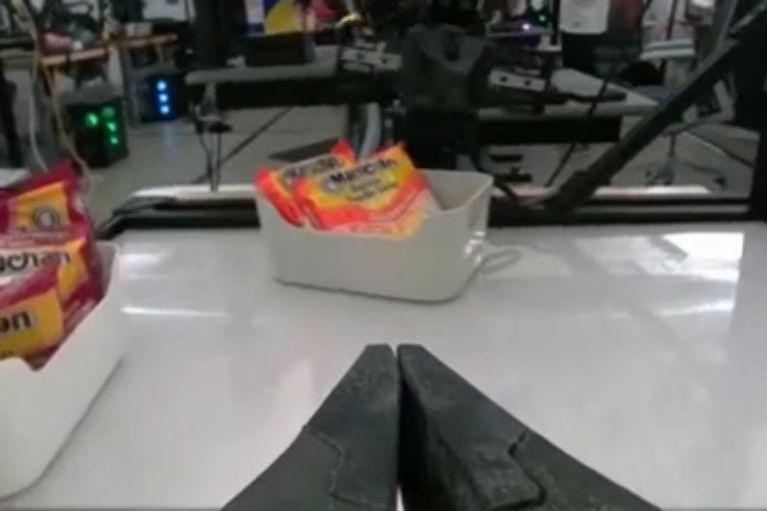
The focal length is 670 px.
<question>Tell me how long the orange-and-red Maruchan chicken packet near <366, 200> is, end to end.</question>
<answer>10.5 cm</answer>
<question>Please report the distance between the lens and the white tray near <417, 267>.</question>
<answer>54.8 cm</answer>
<question>In this picture, how far from the camera is the orange-and-red Maruchan chicken packet near <366, 200>?</question>
<answer>59.0 cm</answer>
